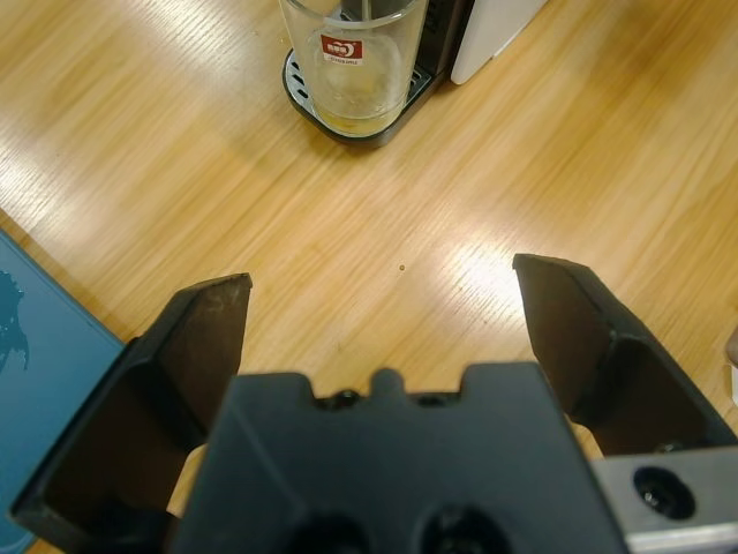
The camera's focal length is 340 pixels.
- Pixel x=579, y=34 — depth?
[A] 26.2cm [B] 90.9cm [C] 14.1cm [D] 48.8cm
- [A]
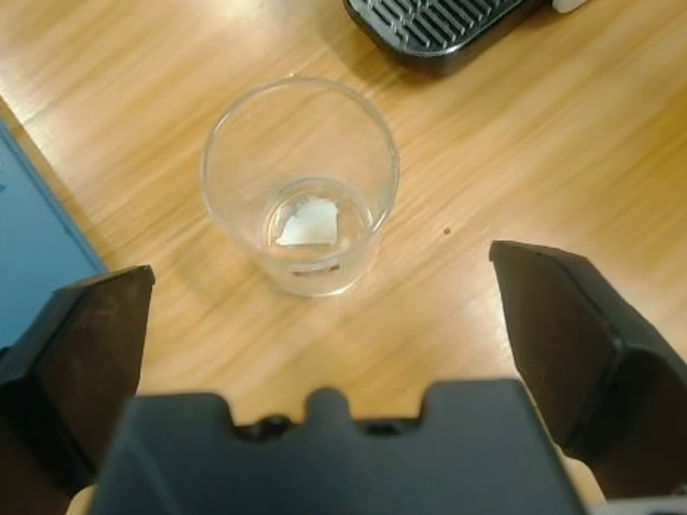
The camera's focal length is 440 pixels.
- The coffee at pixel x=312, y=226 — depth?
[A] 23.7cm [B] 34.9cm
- [A]
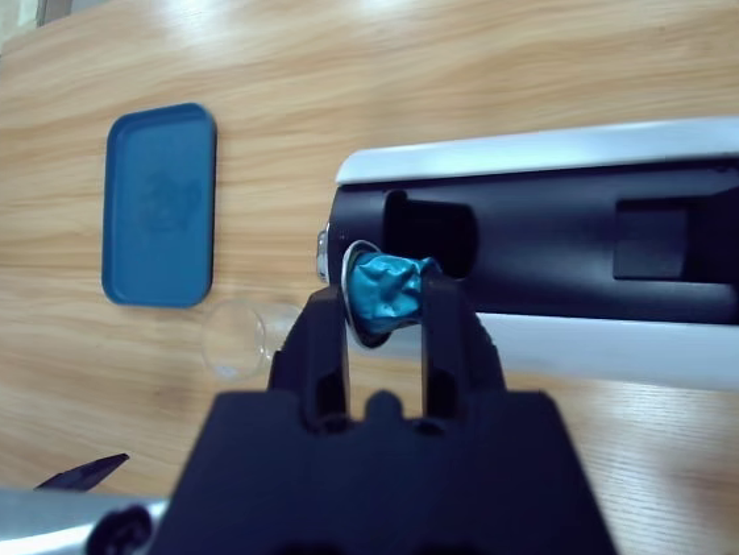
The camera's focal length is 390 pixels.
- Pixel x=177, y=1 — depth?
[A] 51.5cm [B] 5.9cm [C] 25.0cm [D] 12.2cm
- [A]
